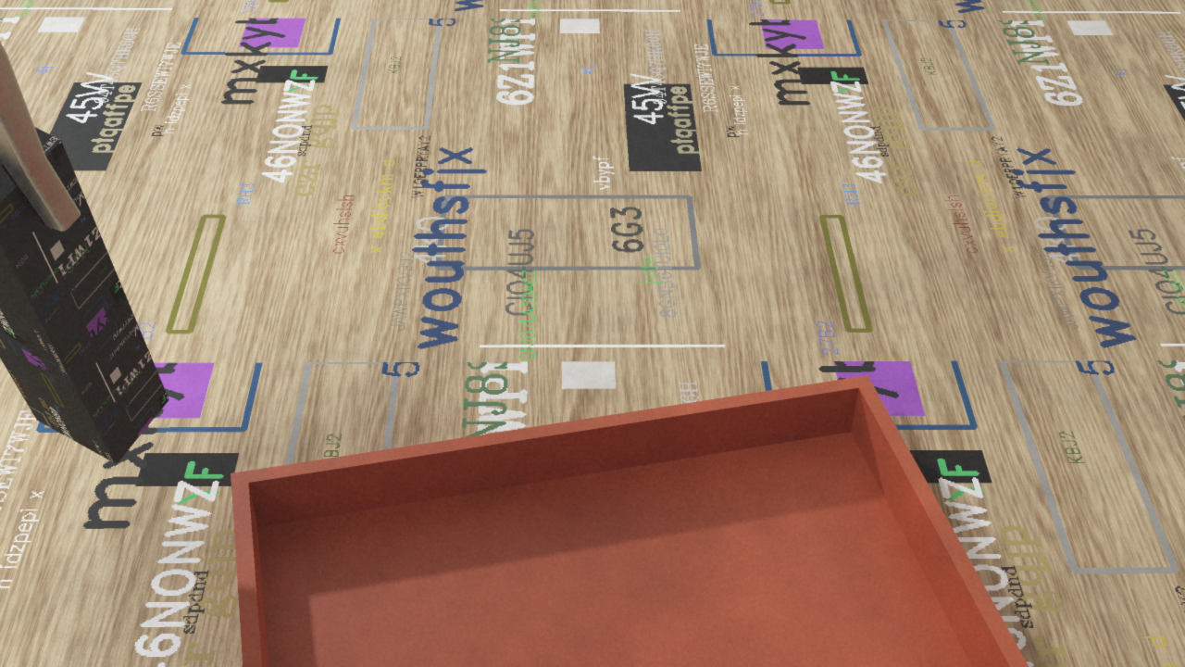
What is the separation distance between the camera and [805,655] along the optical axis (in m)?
0.633

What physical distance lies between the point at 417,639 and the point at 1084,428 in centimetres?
35.9

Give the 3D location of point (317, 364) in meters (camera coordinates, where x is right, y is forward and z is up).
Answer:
(-0.148, 0.775, -0.017)

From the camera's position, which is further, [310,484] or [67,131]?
[67,131]

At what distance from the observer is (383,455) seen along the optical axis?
2.224ft

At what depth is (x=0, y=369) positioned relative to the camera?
2.522ft

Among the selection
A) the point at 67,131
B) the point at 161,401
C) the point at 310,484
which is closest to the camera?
the point at 161,401

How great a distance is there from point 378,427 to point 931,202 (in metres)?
0.378

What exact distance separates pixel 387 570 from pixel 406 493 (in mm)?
42

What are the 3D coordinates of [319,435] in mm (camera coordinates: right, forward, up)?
(-138, 735, -52)

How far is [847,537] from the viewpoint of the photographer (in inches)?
26.94

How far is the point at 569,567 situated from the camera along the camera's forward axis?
2.193 feet

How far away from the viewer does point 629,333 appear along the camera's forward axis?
79.7 cm

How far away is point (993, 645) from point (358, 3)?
27.25 inches

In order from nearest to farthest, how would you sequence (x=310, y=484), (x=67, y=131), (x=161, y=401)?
(x=161, y=401) → (x=310, y=484) → (x=67, y=131)

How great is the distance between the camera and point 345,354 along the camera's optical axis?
2.564ft

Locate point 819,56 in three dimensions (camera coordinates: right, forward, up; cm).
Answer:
(16.1, 102.7, 19.7)

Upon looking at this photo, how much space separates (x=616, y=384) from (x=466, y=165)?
0.223 metres

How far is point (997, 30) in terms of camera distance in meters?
1.059

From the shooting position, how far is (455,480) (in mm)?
694

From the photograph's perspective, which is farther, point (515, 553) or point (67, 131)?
point (67, 131)
